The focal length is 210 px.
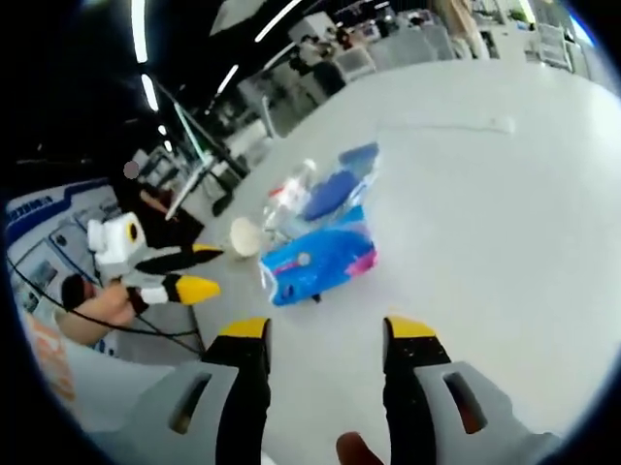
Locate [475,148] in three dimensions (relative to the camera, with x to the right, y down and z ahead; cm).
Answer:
(23.1, -11.8, 22.8)

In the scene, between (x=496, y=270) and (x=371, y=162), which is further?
(x=371, y=162)

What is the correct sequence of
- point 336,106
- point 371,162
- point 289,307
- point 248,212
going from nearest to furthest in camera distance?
point 289,307 → point 371,162 → point 248,212 → point 336,106

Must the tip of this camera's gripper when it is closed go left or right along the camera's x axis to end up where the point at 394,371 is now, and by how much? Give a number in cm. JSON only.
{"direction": "right", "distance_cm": 1.9}

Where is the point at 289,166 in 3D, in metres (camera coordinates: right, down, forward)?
(-0.084, -0.163, 0.525)

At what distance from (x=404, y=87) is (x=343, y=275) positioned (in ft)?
2.041

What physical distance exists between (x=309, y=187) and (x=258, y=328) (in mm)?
314

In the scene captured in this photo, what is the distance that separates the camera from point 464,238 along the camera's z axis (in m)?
0.176

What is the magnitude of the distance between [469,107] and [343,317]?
1.482 ft

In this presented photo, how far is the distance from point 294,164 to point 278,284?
1.225ft

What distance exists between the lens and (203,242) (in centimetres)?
57.1

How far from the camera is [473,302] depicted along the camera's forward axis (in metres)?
0.137

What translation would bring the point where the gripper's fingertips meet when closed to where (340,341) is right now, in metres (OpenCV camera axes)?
(0.007, 0.060, 0.058)

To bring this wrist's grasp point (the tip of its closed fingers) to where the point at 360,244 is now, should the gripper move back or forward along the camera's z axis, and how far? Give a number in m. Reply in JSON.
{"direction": "forward", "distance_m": 0.074}

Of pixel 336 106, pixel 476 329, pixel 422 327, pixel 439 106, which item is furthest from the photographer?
pixel 336 106

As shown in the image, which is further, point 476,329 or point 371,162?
point 371,162

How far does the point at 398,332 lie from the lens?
7.9 cm

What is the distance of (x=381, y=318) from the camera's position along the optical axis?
7.03 inches

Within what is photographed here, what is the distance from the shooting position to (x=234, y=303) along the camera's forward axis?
309 mm

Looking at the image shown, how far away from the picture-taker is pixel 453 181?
22.3cm

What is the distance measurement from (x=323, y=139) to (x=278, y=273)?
40.7cm

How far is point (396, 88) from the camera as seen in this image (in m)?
0.520

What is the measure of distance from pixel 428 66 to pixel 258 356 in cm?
97.0

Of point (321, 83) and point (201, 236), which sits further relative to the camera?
point (321, 83)

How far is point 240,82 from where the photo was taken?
3.255 m

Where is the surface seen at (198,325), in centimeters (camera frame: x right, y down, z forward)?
(-25.0, 20.1, 32.8)

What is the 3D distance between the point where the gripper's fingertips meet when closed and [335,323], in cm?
8.7
